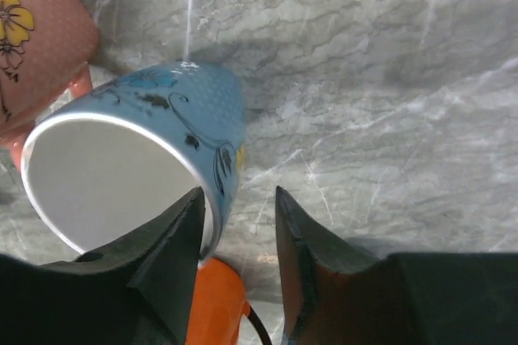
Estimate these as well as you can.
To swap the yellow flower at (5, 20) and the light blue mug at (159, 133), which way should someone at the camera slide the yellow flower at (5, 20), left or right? right
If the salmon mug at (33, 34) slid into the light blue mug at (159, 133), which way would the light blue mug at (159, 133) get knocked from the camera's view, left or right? right
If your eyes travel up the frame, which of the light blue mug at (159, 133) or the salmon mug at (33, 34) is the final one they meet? the salmon mug
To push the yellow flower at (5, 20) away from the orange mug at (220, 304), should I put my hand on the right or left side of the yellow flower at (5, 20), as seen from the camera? right
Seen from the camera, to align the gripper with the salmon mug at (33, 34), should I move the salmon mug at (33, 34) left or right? right
